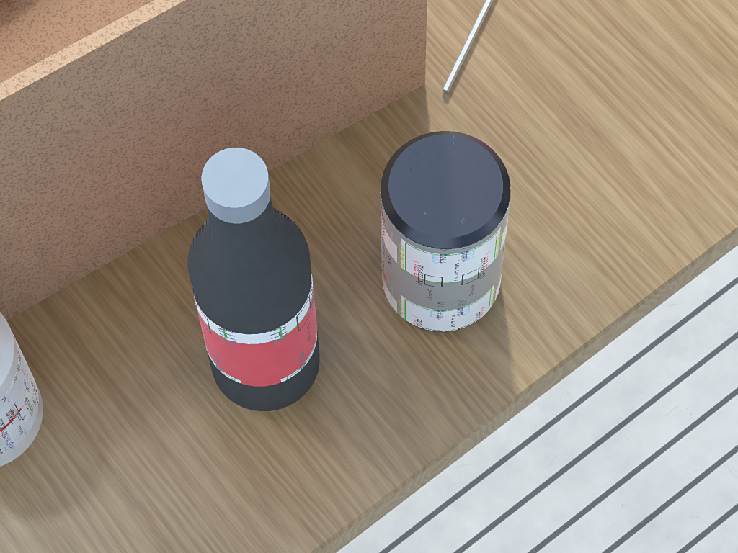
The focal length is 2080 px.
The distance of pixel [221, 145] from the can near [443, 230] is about 6.1 inches.
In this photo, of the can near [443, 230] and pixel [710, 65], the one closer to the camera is the can near [443, 230].
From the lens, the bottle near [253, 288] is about 39.0 inches away.
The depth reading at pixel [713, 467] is 76.2 inches.
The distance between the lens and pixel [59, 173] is 41.4 inches.
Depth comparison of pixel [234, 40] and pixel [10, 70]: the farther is pixel [10, 70].
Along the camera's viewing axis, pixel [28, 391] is 42.9 inches out.
